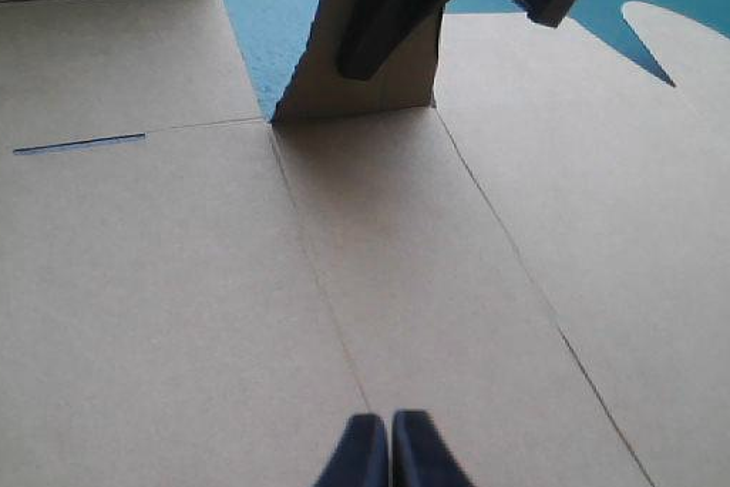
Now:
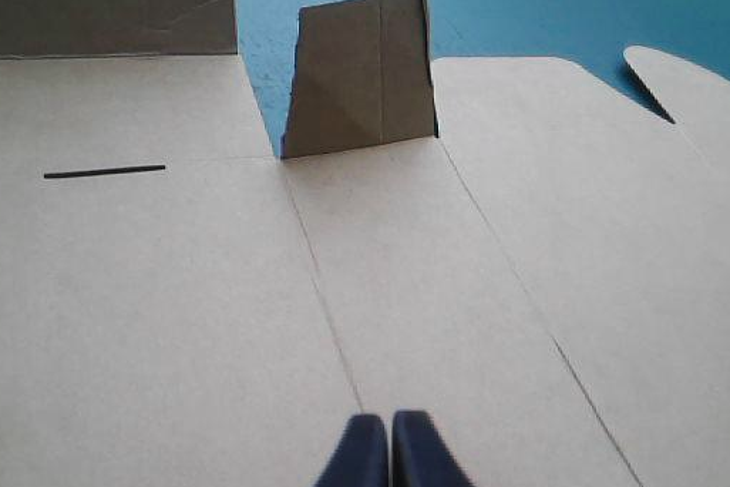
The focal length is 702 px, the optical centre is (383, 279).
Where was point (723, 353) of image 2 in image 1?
[729, 338]
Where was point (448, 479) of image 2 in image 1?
on the gripper
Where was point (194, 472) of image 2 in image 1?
[200, 486]
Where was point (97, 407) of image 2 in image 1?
[93, 419]
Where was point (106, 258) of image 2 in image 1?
[91, 251]
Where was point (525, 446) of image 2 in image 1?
[537, 444]
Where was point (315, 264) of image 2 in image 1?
[313, 252]
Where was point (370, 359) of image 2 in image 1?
[376, 356]
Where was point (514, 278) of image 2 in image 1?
[519, 262]
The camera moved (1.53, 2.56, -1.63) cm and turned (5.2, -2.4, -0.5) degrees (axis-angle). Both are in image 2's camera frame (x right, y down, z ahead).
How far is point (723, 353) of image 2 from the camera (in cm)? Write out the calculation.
Match in image 1: (729, 338)
Lens distortion: small
Corrected for the turn = (729, 338) rotated by (-5.2, 2.4, 0.5) degrees = (770, 408)
Parallax in y = 408 - 353 = 55 px
Pixels from centre = 408 - 279 = 129 px
Depth = (focal length * move down - pixels from centre * move ahead) / parallax = (702 * 2.56 - 129 * (-1.63)) / 55 = (1797.12 - (-210.27)) / 55 = 2007.39 / 55 = 36.5 cm
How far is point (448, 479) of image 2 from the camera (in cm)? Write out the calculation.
Match in image 1: it moves with the camera, so can't triangulate
Depth by eye: about 9.2 cm
